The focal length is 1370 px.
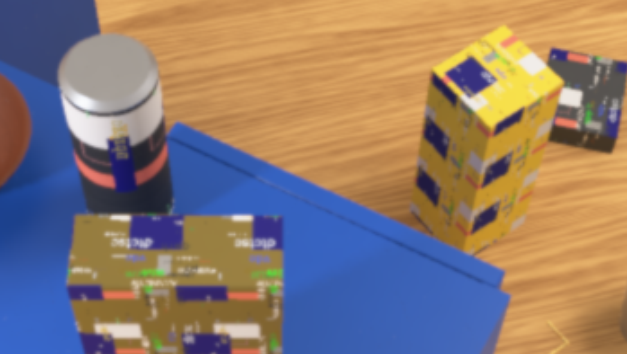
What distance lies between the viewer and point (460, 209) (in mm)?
1141

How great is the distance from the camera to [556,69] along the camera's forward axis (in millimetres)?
1289

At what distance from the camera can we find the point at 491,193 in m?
1.12

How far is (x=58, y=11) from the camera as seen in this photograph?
1176 millimetres

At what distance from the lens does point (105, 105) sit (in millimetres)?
715

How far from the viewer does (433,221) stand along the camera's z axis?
1197 millimetres

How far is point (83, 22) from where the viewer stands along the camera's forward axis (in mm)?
1226

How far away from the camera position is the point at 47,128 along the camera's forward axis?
2.852ft

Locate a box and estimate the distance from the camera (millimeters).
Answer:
(482,141), 1052 millimeters

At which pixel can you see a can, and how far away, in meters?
[117, 126], 0.727 meters
